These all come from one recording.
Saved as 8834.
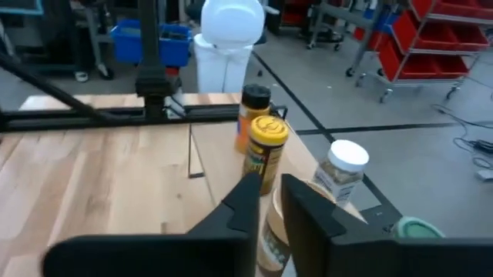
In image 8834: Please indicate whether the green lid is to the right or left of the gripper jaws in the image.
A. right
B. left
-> A. right
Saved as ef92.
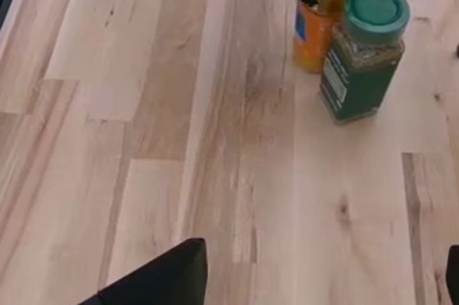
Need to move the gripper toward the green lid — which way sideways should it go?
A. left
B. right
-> B. right
